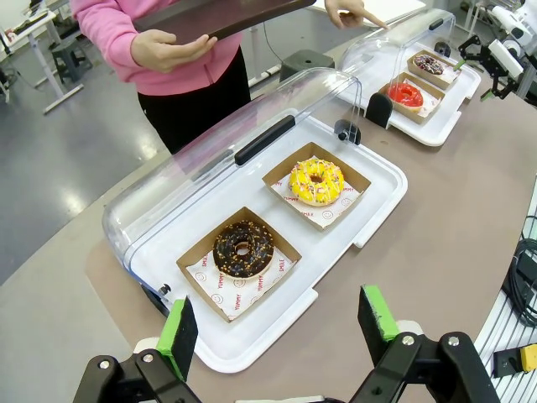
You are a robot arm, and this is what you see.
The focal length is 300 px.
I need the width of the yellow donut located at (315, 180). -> 94 mm.
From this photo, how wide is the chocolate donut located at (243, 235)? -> 93 mm.
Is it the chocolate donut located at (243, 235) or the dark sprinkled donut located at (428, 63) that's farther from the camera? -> The dark sprinkled donut.
